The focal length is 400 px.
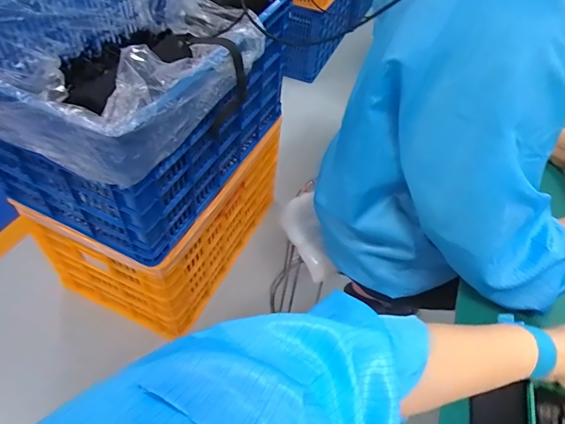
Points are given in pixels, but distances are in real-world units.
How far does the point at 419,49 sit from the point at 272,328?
0.336 m

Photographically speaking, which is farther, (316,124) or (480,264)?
(316,124)

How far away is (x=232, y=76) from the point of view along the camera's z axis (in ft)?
2.659

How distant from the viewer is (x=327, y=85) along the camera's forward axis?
2161 millimetres

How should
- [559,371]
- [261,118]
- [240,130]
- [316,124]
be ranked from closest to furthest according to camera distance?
1. [559,371]
2. [240,130]
3. [261,118]
4. [316,124]

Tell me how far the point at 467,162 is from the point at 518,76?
10.6cm

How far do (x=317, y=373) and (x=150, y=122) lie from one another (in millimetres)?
478

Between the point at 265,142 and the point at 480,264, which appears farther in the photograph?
the point at 265,142

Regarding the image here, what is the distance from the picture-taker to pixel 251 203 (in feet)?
4.397

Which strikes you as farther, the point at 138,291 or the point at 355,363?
the point at 138,291

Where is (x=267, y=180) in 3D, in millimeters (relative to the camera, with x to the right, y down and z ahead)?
(-50, -110, 1378)

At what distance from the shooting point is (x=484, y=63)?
39.8 centimetres

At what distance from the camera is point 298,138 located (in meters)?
2.250

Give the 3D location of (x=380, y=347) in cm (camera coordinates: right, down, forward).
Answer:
(7.7, 10.4, 32.0)

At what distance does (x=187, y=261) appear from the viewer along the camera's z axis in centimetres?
103.1

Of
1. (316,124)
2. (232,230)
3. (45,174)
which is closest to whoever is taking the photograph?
(45,174)

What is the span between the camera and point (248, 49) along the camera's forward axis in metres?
0.799

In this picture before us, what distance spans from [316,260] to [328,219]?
0.808 feet

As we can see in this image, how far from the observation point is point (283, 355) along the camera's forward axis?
303 millimetres

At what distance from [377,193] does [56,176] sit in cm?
60.8

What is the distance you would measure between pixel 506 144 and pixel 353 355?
269mm

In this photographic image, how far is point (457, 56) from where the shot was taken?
414 mm

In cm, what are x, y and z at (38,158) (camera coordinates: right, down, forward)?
(-43.2, -9.8, 73.4)
